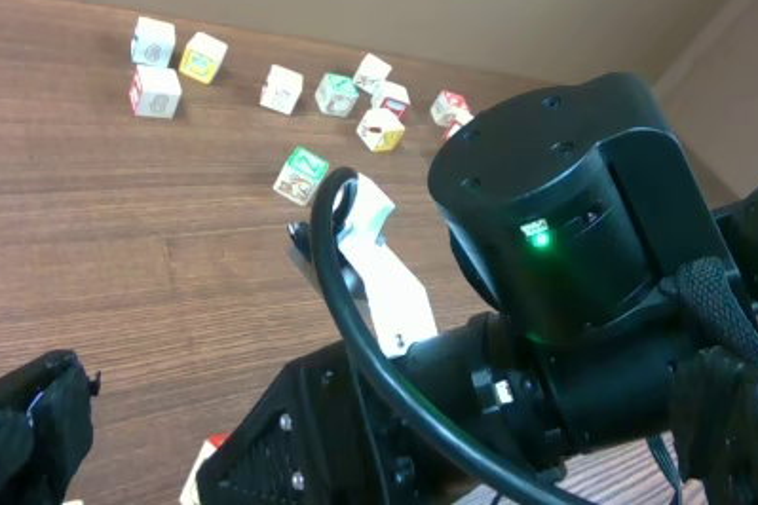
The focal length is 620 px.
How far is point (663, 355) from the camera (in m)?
0.186
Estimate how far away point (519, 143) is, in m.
0.179
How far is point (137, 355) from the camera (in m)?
0.342
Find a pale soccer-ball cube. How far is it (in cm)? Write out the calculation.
Location: (154, 90)
Edge pixels: (152, 116), (159, 67)
Size in pixels = √((159 - 152)² + (116 - 67)²) = 49 px
Real size ≈ 3.9 cm
Distance from the camera = focal length · real size / size in pixels = 620 · 3.9 / 49 = 49.3 cm
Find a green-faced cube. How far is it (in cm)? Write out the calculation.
Location: (303, 171)
Edge pixels: (287, 198), (314, 154)
Size in pixels = √((314 - 287)² + (198 - 154)²) = 52 px
Real size ≈ 4.1 cm
Distance from the camera = focal length · real size / size in pixels = 620 · 4.1 / 52 = 48.9 cm
